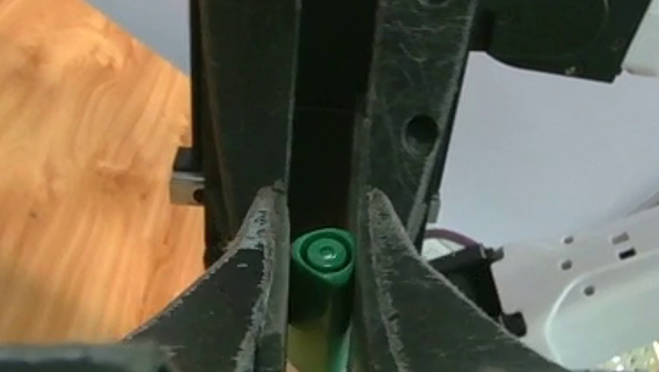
Question: What distance separates the spot at column 475, row 293 from the camera, in centimetres? A rough figure will do.
Answer: 40

Question: The spot at column 257, row 207 and the spot at column 579, row 88: which is further from the camera?
Answer: spot at column 579, row 88

Question: Report the depth value at the spot at column 394, row 171. Give it in centimetres. A rough figure will do.
Answer: 17

